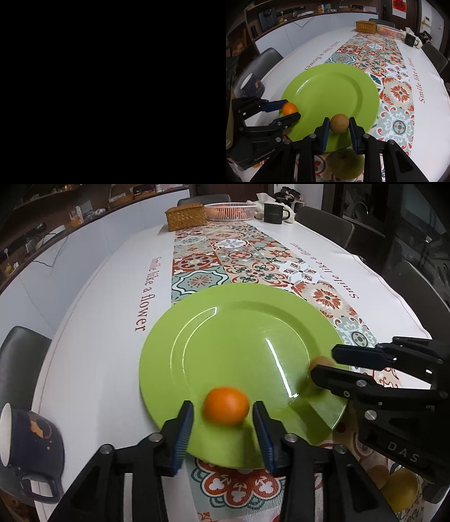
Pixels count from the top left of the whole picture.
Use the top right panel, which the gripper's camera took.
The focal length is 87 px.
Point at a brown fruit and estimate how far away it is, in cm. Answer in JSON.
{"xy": [339, 123], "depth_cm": 10.1}
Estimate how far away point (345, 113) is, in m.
0.160
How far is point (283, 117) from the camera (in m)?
0.108
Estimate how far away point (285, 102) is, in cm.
14.6
